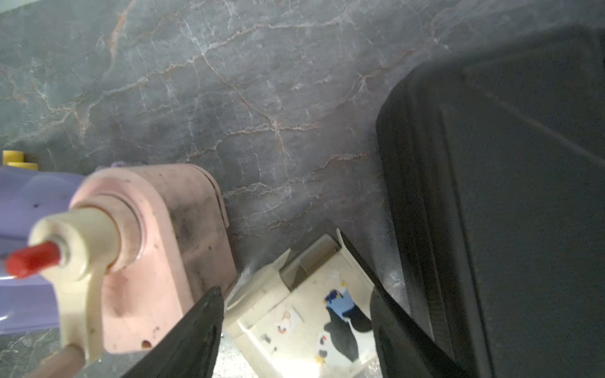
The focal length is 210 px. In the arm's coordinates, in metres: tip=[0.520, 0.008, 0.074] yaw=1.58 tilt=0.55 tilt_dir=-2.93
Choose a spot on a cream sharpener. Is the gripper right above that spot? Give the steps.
Cream sharpener: at (85, 243)
Spot straight below the gripper: (301, 296)
Error right in the image ≈ -0.077 m
Error up in the image ≈ 0.029 m
Image right, in the arm's axes = (cos(yaw), sin(yaw)) = (cos(1.58), sin(1.58)) = (-0.009, 1.000)
Image up, in the arm's axes = (-sin(yaw), cos(yaw)) = (-1.000, -0.009)
Move = error right × image right + error up × image up = -0.077 × (-0.009, 1.000) + 0.029 × (-1.000, -0.009) = (-0.028, -0.077) m
New position = tip + move = (0.520, 0.008) + (-0.028, -0.077) = (0.492, -0.069) m
Length of the move = √((-0.028)² + (-0.077)²) = 0.082 m
Lined up (within 0.02 m)? 0.082 ≥ 0.02, so no
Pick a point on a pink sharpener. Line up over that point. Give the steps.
Pink sharpener: at (158, 245)
Spot straight below the gripper: (301, 296)
Error right in the image ≈ -0.065 m
Error up in the image ≈ 0.024 m
Image right, in the arm's axes = (cos(yaw), sin(yaw)) = (cos(1.58), sin(1.58)) = (-0.009, 1.000)
Image up, in the arm's axes = (-sin(yaw), cos(yaw)) = (-1.000, -0.009)
Move = error right × image right + error up × image up = -0.065 × (-0.009, 1.000) + 0.024 × (-1.000, -0.009) = (-0.023, -0.065) m
New position = tip + move = (0.520, 0.008) + (-0.023, -0.065) = (0.497, -0.057) m
Length of the move = √((-0.023)² + (-0.065)²) = 0.069 m
Lined up already (within 0.02 m)? 0.069 ≥ 0.02, so no
